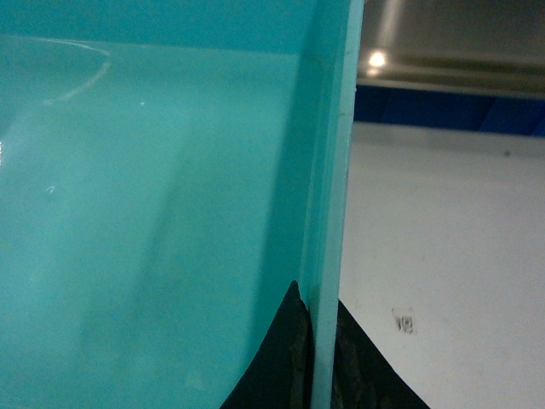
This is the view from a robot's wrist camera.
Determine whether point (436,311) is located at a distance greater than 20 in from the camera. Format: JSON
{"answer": false}
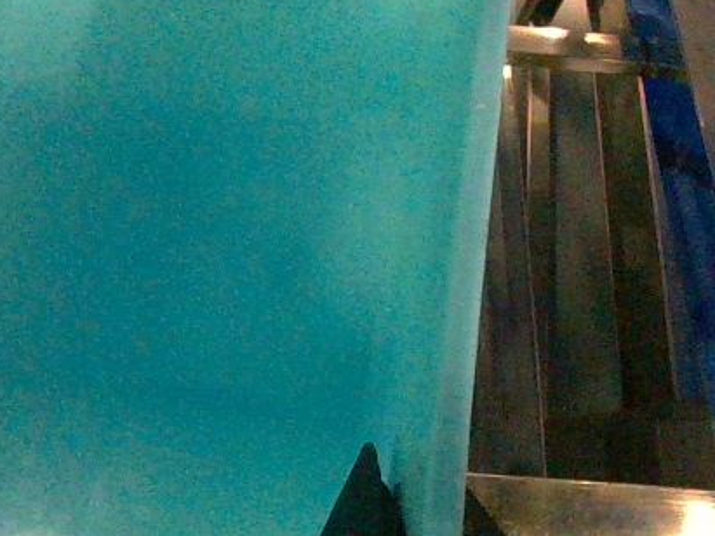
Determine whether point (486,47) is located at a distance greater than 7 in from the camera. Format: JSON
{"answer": false}
